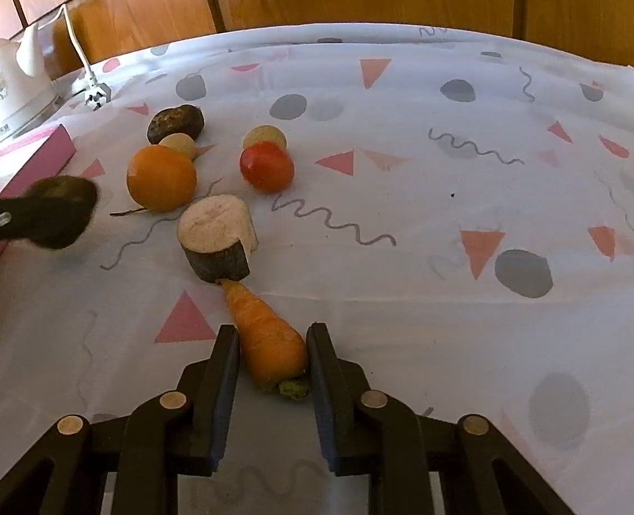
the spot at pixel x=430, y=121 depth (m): 0.218
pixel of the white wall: Not in this picture
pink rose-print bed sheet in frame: No
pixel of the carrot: x=271, y=345
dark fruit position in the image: x=65, y=189
